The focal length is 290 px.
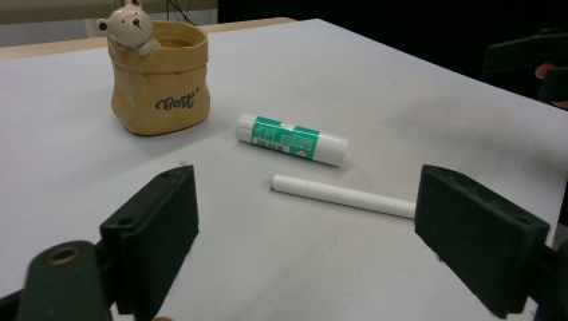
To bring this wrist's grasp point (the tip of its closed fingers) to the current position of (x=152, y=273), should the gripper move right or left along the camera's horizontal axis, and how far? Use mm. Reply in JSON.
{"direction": "left", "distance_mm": 40}

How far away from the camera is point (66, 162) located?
218 millimetres

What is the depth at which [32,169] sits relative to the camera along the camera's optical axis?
0.681 feet

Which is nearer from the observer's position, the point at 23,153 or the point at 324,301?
the point at 324,301

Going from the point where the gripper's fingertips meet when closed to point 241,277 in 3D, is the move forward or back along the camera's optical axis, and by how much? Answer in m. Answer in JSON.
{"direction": "forward", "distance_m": 0.056}

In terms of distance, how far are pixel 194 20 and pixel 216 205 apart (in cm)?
192.0

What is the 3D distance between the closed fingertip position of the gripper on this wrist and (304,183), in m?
0.113

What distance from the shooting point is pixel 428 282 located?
0.184 metres

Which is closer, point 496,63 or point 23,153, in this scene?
point 23,153

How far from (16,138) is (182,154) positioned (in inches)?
5.09

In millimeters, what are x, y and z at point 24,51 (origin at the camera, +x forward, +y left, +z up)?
(391, 351, 148)

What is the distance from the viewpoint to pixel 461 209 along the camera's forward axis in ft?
0.250

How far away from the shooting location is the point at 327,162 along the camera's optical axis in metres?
0.253

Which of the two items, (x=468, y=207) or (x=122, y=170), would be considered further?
(x=122, y=170)

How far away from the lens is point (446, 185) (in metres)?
0.081

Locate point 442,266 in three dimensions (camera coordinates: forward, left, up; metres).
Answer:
(0.195, -0.107, -0.072)

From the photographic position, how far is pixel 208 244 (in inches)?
7.19

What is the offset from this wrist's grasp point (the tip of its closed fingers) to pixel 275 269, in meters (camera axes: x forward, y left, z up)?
(0.063, 0.015, -0.059)

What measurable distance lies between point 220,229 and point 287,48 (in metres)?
0.372

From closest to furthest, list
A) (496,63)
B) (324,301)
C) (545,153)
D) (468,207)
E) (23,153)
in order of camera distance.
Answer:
(468,207), (324,301), (23,153), (496,63), (545,153)

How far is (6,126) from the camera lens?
0.239m

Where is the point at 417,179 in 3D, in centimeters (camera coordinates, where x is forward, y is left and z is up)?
(26.3, -12.1, -1.7)

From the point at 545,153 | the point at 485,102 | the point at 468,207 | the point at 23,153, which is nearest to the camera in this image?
the point at 468,207

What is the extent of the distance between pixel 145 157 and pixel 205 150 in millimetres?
48

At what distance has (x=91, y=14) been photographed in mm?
1427

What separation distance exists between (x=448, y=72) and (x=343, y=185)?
1.283 feet

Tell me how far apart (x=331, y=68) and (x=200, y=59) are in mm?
249
